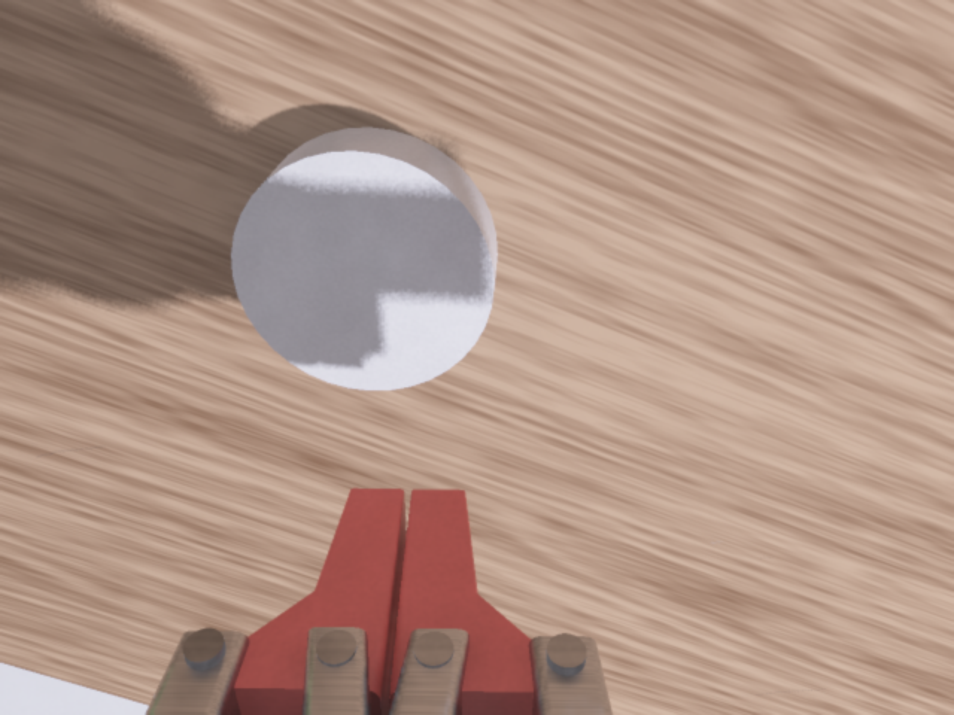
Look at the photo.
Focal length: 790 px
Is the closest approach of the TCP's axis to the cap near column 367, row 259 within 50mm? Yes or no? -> Yes
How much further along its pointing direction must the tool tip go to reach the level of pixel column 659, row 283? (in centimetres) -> 6.3cm forward.
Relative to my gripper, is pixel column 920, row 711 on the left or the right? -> Hmm, right.
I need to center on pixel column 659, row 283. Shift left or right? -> Easy: right.
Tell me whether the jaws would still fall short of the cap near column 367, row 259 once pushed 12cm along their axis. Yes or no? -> No
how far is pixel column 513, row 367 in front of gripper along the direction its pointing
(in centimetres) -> Pixel column 513, row 367 is 6.4cm ahead.
